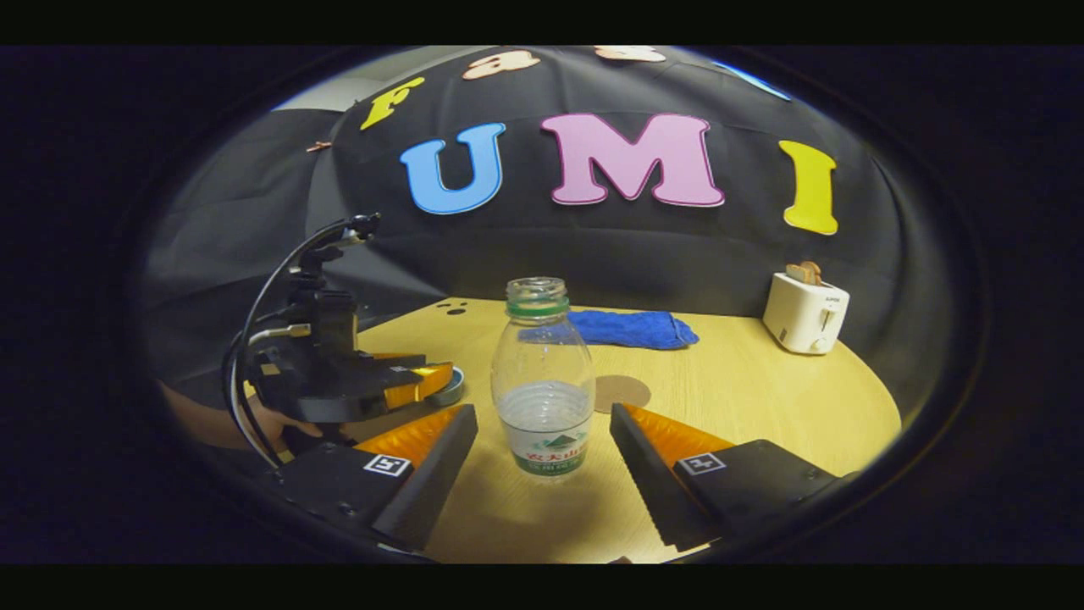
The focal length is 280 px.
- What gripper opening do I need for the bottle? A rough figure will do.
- Approximately 68 millimeters.
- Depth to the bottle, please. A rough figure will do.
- Roughly 167 millimeters.
